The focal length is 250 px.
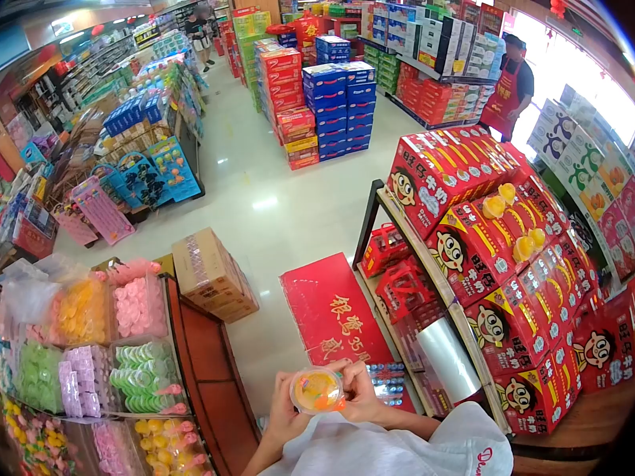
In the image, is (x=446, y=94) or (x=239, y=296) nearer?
(x=239, y=296)

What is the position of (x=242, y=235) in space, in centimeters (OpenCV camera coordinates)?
(-57.4, -2.0, 181.7)

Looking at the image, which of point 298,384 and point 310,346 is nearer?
point 298,384

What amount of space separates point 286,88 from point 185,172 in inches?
41.35

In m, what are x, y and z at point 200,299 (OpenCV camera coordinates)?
(-0.565, 0.302, 1.068)

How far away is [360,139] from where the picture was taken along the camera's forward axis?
6.984 feet

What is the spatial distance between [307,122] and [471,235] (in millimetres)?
1579

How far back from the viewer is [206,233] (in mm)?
1139

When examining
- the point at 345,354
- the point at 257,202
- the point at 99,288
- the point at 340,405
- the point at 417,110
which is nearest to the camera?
the point at 340,405

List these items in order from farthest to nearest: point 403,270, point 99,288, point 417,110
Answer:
point 417,110 → point 403,270 → point 99,288

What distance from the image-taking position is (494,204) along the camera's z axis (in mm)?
581

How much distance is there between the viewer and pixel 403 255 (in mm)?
1270

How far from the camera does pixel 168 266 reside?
101.8cm

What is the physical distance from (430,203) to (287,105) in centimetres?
161.0

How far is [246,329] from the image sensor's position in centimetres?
144.2

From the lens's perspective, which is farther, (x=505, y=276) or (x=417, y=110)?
(x=417, y=110)

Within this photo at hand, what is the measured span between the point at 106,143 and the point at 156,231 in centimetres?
88.7

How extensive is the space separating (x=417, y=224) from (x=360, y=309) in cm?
87.4

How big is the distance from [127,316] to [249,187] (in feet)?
4.937

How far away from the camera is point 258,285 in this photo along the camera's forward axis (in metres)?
1.654

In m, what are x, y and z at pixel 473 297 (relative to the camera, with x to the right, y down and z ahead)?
(0.494, 0.185, 0.638)

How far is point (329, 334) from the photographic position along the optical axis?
1455 mm

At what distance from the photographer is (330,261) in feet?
5.544
